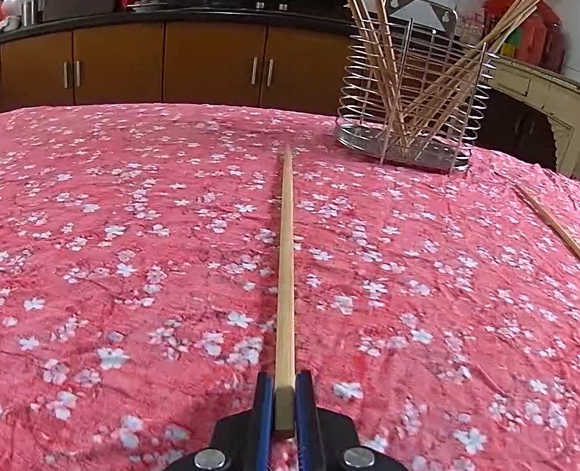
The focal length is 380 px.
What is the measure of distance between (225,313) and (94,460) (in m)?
0.08

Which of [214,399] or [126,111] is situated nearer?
[214,399]

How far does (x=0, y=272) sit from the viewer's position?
0.503 ft

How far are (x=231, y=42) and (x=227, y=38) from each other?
2.0 cm

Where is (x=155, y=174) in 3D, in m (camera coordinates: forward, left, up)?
(0.261, 0.095, 0.046)

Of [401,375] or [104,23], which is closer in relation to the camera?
[401,375]

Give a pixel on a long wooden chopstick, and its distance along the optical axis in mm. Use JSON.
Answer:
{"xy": [285, 269], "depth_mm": 177}

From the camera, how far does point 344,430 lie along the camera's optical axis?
0.09m

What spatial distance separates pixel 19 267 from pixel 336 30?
1394 millimetres

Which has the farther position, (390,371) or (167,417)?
(390,371)

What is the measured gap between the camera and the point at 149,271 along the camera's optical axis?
171 mm

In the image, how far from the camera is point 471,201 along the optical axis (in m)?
0.30

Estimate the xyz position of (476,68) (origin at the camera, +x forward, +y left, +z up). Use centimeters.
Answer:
(31.3, -17.5, 16.5)

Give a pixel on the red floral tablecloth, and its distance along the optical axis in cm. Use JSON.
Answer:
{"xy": [38, 288], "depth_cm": 14.9}

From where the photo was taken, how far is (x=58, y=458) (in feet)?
0.29

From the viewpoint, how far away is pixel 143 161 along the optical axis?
28.0 cm

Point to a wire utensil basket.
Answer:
[415, 101]

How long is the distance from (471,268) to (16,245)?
264 mm

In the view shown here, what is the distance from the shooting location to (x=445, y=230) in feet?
0.81

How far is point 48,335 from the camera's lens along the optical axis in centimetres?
12.8
